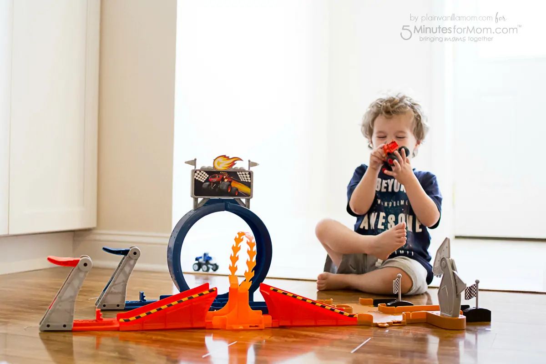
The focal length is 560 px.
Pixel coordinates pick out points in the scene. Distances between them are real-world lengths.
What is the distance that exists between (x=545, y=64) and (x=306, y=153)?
126 cm

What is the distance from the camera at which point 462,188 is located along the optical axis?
2.89 metres

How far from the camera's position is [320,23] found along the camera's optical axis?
10.0 feet

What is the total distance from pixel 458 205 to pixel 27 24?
7.22 ft

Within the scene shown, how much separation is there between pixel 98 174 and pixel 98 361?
1.20 meters

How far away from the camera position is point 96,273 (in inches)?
63.5

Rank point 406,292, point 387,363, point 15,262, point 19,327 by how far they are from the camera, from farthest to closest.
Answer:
1. point 15,262
2. point 406,292
3. point 19,327
4. point 387,363

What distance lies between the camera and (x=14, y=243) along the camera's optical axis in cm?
162

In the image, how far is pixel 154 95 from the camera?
5.86 feet

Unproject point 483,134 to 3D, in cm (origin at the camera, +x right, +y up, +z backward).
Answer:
(108, 24, -286)

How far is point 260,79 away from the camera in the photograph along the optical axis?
2463 millimetres

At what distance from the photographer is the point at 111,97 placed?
6.07 ft

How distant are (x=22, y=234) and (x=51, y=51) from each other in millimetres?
548

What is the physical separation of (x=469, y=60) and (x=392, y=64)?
1.29 ft

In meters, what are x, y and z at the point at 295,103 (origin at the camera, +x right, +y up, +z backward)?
(0.12, 0.39, -2.79)

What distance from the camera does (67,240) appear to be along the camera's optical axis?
1.83 m

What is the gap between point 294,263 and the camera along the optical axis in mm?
1873

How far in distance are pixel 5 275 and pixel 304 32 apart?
1.89 metres

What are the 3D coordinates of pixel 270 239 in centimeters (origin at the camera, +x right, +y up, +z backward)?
(-1, -11, -110)

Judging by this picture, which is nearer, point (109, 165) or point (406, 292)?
point (406, 292)

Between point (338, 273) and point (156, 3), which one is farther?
point (156, 3)

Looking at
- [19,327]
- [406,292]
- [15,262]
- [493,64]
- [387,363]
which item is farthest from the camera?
[493,64]
